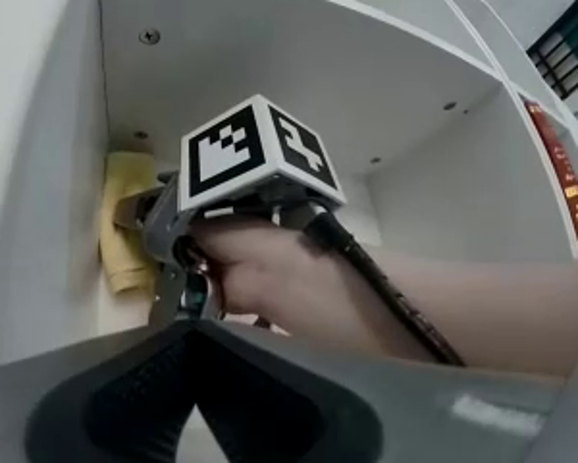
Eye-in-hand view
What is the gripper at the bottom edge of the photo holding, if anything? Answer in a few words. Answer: Nothing that can be seen
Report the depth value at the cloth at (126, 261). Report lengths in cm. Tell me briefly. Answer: It's 24.8 centimetres away.
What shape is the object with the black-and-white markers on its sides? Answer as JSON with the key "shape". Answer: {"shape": "cube"}
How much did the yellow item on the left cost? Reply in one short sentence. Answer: The photo doesn't show what the yellow item cost, so I can't tell.
